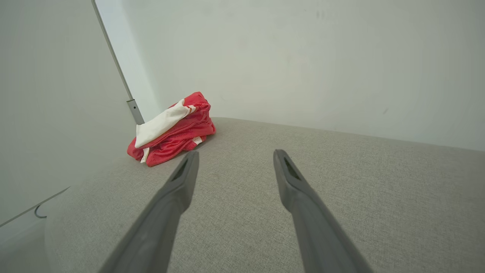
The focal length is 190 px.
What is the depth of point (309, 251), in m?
0.06
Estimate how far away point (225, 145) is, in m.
0.40
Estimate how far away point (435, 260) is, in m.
0.15
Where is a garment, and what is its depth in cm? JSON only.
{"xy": [172, 129], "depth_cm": 38.5}
